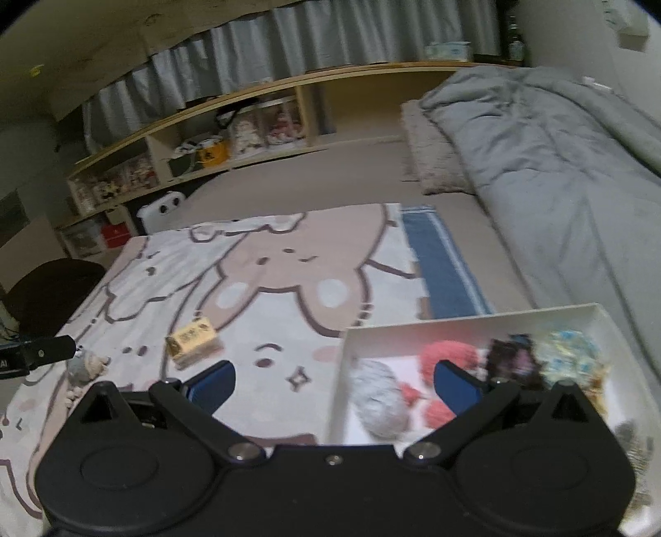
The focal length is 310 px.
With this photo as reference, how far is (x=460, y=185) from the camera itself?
0.696 metres

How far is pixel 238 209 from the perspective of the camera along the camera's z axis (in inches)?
31.13

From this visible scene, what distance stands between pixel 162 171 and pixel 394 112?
106.8cm

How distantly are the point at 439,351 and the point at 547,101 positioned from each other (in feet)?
2.317

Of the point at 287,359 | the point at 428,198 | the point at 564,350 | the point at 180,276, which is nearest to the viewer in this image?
the point at 564,350

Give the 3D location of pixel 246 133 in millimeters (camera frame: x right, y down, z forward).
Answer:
(-381, -641, 1132)

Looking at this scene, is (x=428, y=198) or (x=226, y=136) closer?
(x=428, y=198)

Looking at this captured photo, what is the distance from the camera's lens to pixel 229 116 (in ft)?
3.425

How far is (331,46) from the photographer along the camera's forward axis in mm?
1053

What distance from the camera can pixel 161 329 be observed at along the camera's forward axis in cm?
44.3

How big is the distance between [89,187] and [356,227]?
5.459 feet

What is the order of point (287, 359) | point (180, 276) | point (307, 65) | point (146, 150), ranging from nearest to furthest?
1. point (287, 359)
2. point (180, 276)
3. point (307, 65)
4. point (146, 150)

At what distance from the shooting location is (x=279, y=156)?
1.110 metres

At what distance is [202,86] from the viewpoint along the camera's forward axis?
3.926 ft

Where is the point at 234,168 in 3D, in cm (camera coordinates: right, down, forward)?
(-42.2, -48.6, 114.3)

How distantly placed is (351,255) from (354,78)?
102.6cm

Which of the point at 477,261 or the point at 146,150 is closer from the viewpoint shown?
the point at 477,261

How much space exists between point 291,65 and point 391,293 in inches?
49.34

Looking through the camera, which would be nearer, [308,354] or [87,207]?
[308,354]

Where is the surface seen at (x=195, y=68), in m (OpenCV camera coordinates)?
(-0.720, -1.104, 1.139)

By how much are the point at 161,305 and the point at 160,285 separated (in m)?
0.074

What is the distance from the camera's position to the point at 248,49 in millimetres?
1059

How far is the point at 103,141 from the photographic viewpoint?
4.237 feet
